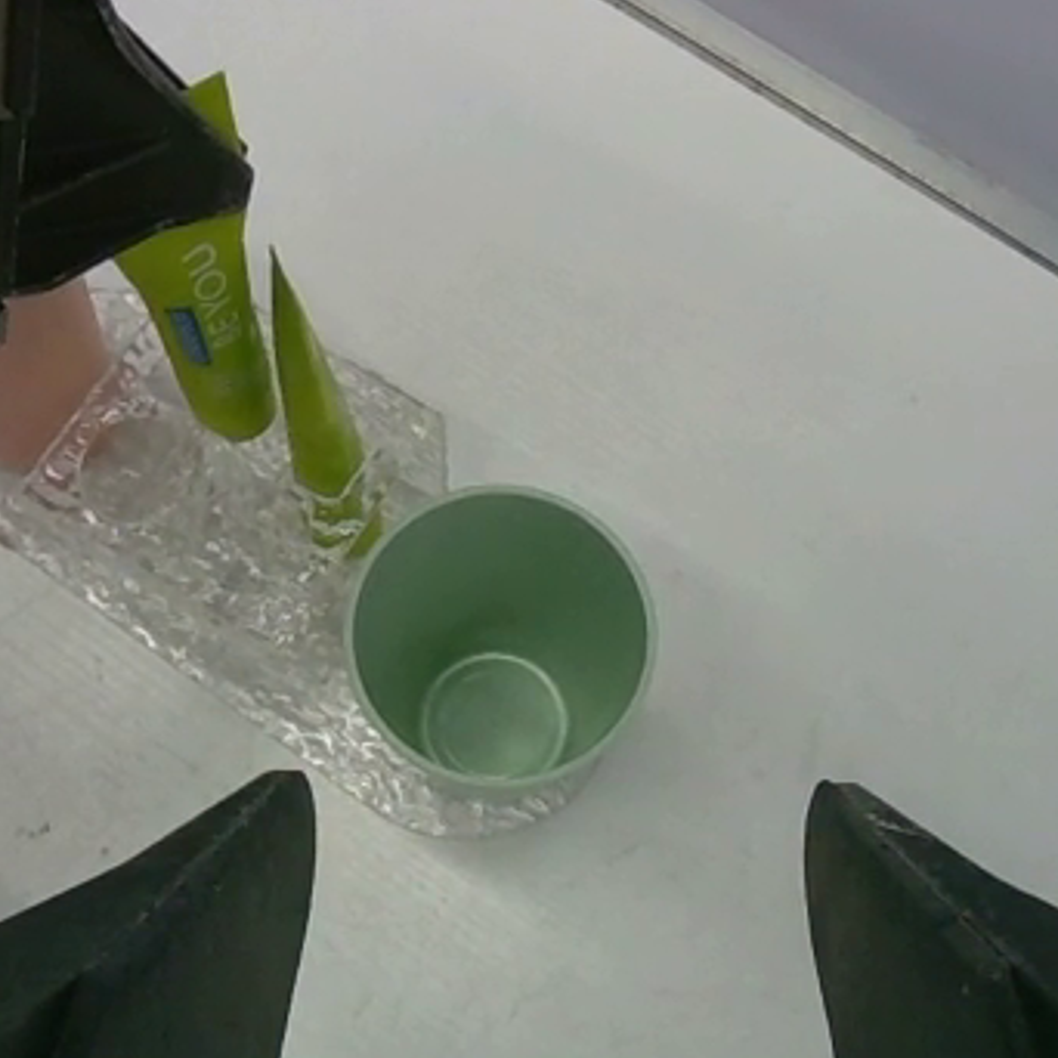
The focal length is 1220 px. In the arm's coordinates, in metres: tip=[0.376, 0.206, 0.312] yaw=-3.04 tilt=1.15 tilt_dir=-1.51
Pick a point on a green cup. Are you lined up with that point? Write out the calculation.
Green cup: at (499, 629)
Spot straight below the gripper: (493, 939)
Error right in the image ≈ -0.001 m
Error up in the image ≈ 0.109 m
Image right, in the arm's axes = (cos(yaw), sin(yaw)) = (cos(-3.04), sin(-3.04)) = (-0.995, -0.101)
Image up, in the arm's axes = (-sin(yaw), cos(yaw)) = (0.101, -0.995)
Move = error right × image right + error up × image up = -0.001 × (-0.995, -0.101) + 0.109 × (0.101, -0.995) = (0.012, -0.108) m
New position = tip + move = (0.376, 0.206) + (0.012, -0.108) = (0.388, 0.098) m
Distance to move = √(0.012² + (-0.108)²) = 0.109 m
Lined up (within 0.02 m)? 0.109 ≥ 0.02, so no
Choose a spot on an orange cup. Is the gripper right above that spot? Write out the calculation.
Orange cup: at (4, 397)
Spot straight below the gripper: (493, 939)
Error right in the image ≈ -0.167 m
Error up in the image ≈ 0.169 m
Image right, in the arm's axes = (cos(yaw), sin(yaw)) = (cos(-3.04), sin(-3.04)) = (-0.995, -0.101)
Image up, in the arm's axes = (-sin(yaw), cos(yaw)) = (0.101, -0.995)
Move = error right × image right + error up × image up = -0.167 × (-0.995, -0.101) + 0.169 × (0.101, -0.995) = (0.183, -0.151) m
New position = tip + move = (0.376, 0.206) + (0.183, -0.151) = (0.559, 0.055) m
Distance to move = √(0.183² + (-0.151)²) = 0.237 m
Lined up (within 0.02 m)? 0.237 ≥ 0.02, so no
